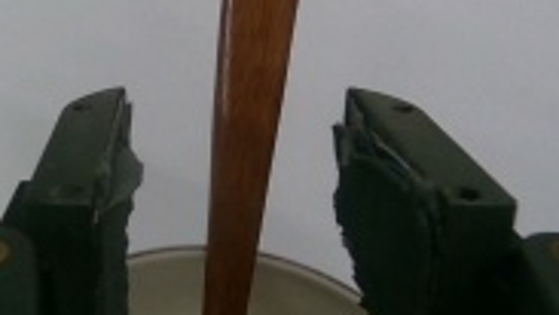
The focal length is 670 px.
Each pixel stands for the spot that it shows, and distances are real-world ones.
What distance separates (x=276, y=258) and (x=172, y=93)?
0.110m

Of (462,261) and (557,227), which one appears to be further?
(557,227)

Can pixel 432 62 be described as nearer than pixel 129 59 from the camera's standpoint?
No

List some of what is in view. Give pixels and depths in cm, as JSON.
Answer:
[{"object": "wooden spoon", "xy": [252, 120], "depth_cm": 11.6}]

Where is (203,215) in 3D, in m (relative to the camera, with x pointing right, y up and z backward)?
(-0.026, -0.019, -0.219)

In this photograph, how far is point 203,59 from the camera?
0.243m

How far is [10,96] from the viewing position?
22.1cm

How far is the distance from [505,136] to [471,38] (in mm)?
43

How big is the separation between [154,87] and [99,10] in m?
0.039

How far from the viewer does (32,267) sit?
66mm

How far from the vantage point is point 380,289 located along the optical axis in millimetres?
95

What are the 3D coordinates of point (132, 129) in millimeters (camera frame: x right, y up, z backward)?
(-51, 10, -226)

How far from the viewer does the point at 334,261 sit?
8.76 inches

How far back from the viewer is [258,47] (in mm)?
116

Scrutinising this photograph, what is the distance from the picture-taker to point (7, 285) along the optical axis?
2.48 inches

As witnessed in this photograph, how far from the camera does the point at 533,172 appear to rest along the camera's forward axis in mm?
253

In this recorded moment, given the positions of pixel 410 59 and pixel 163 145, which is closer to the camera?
pixel 163 145

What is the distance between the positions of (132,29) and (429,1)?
120 mm
